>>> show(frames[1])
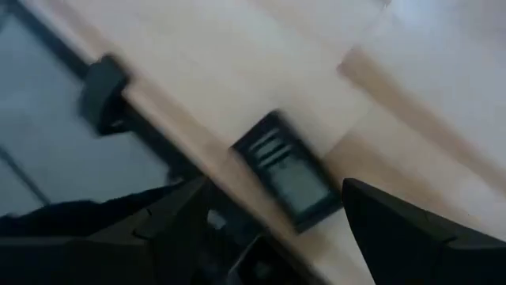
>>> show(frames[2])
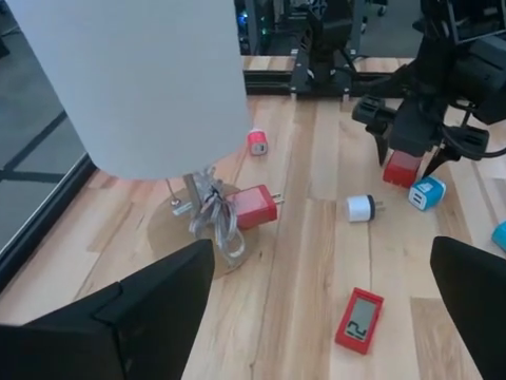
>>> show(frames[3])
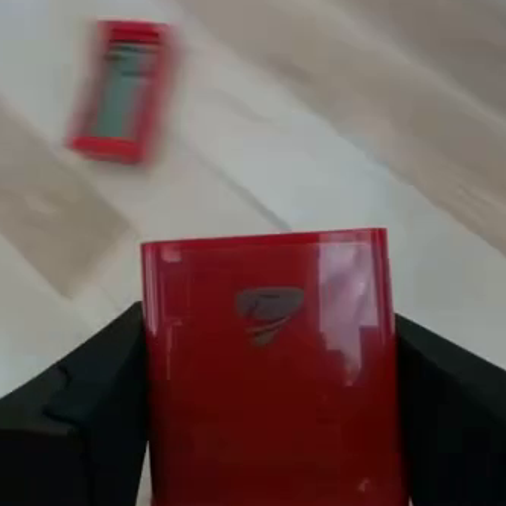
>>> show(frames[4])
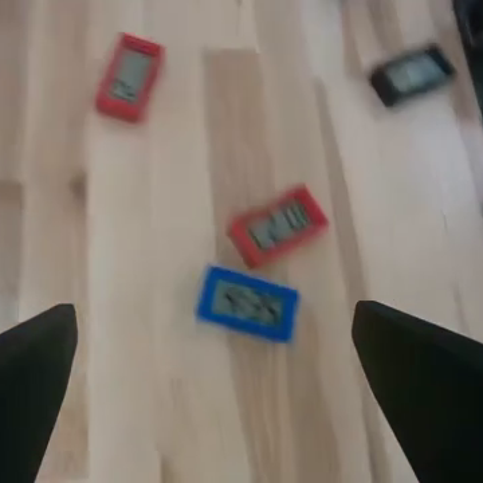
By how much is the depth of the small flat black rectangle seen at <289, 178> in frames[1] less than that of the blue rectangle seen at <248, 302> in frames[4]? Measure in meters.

0.145 metres

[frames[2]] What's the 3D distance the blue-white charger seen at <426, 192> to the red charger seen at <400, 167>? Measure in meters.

about 0.063 metres

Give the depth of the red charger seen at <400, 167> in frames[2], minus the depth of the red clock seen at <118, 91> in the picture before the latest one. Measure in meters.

0.291 metres

